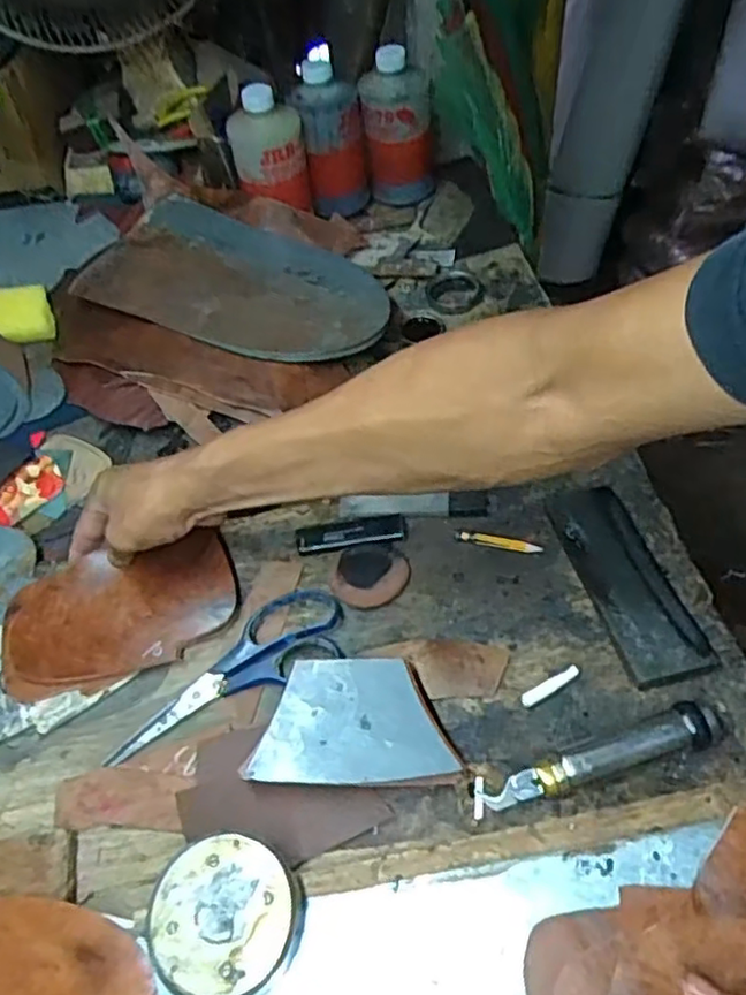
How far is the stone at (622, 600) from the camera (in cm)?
50.9
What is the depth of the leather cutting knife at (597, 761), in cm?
43.5
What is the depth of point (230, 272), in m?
0.709
